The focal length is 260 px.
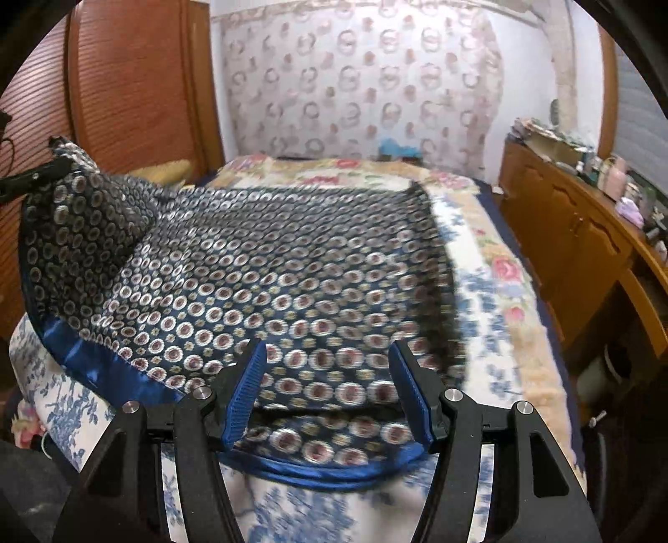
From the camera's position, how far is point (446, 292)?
0.17 m

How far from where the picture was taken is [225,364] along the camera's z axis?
6.49 inches

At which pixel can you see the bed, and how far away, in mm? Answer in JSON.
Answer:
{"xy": [492, 293], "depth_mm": 212}

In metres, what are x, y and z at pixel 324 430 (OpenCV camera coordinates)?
(-0.002, 0.088, 0.130)

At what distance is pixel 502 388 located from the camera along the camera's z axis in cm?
14.2

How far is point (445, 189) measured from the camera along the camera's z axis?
1.10 m

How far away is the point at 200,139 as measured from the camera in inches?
46.95

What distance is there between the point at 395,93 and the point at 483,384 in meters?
2.07

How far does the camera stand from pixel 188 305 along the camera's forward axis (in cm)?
20.6

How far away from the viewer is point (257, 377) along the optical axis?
94 mm

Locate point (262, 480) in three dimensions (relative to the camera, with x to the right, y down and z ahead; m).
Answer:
(-0.037, 0.116, 0.109)

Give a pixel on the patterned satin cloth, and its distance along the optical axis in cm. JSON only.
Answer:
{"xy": [259, 267], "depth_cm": 24.3}

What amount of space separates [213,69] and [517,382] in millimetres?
2628

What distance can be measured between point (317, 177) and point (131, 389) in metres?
1.23

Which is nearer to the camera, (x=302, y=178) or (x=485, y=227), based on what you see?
(x=485, y=227)

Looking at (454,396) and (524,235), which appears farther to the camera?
(524,235)

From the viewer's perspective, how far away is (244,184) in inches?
46.04

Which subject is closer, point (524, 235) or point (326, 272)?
point (326, 272)

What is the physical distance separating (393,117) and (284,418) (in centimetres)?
210.0
